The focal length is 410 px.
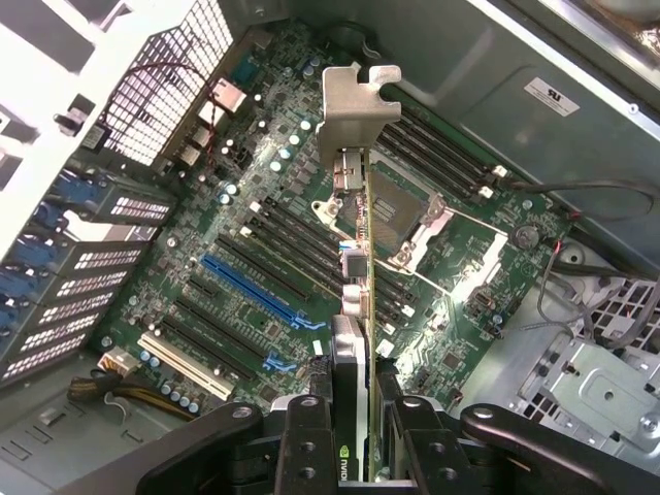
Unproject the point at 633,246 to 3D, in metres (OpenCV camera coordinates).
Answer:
(0.255, -0.005, 0.336)

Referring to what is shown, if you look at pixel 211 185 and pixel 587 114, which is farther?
pixel 211 185

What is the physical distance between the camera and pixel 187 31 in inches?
9.27

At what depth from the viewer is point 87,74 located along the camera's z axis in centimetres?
18.4

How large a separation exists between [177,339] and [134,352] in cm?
3.9

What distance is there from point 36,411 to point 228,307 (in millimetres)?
143

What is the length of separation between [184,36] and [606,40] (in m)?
0.368

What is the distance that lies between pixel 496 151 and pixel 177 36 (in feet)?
0.818

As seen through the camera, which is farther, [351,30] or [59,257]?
[351,30]

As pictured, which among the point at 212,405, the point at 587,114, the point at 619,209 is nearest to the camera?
the point at 587,114

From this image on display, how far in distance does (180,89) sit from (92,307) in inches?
6.85

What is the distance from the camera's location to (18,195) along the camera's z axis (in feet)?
0.610

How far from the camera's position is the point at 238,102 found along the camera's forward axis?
305 mm

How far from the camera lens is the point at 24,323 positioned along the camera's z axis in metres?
0.229

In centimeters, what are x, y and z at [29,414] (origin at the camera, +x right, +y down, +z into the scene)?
(-18.5, 10.0, 24.8)

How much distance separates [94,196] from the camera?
0.226 m

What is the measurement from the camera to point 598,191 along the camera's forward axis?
28.9 centimetres

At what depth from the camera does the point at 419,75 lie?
1.009ft

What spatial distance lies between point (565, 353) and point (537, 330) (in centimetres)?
8.7

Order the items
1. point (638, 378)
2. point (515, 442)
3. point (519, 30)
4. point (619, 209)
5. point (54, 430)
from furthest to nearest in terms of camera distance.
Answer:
point (619, 209), point (638, 378), point (54, 430), point (519, 30), point (515, 442)

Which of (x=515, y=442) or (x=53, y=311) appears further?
(x=53, y=311)

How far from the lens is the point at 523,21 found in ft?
0.624

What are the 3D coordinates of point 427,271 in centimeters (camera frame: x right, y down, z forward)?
(8.3, 1.6, 34.2)
